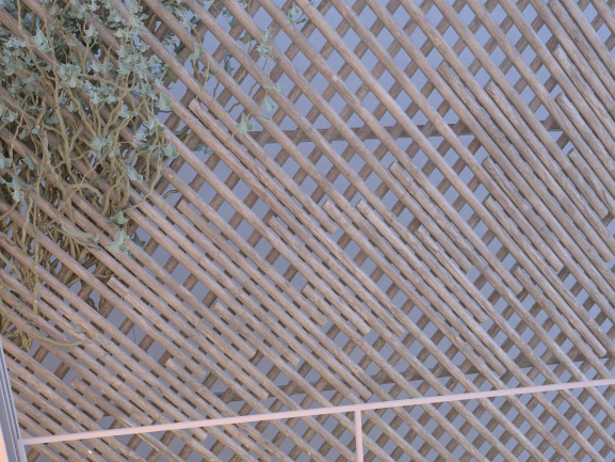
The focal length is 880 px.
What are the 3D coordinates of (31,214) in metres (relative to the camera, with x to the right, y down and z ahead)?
(-0.83, -0.04, 2.97)

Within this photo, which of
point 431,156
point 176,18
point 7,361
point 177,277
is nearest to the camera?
point 7,361

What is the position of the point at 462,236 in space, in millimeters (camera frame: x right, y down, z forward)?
(527, 16, 3296)

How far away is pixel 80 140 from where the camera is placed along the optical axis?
9.70ft

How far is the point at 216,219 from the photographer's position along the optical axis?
3057 mm

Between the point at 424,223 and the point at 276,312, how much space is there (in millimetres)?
585

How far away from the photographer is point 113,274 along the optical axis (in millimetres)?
2983

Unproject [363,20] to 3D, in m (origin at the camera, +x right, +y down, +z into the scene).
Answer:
(0.25, -0.81, 4.55)

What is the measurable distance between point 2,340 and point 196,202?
28.9 inches

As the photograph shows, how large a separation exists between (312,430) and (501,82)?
126 cm

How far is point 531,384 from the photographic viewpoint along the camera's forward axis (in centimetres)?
335

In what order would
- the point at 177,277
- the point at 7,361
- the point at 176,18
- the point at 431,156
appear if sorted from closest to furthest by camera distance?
1. the point at 7,361
2. the point at 176,18
3. the point at 431,156
4. the point at 177,277

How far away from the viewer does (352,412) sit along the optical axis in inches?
127

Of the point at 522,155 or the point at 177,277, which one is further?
the point at 177,277

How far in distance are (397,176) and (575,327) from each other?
0.86m

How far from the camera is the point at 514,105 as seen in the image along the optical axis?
3364 millimetres

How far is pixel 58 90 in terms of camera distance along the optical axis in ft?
9.46

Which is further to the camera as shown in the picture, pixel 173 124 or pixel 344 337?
pixel 344 337

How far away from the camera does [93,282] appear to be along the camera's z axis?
294 cm

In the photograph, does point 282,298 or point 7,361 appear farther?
point 282,298

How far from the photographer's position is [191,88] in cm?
306

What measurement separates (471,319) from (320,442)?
1.44 metres

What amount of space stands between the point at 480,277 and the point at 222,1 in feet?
3.84
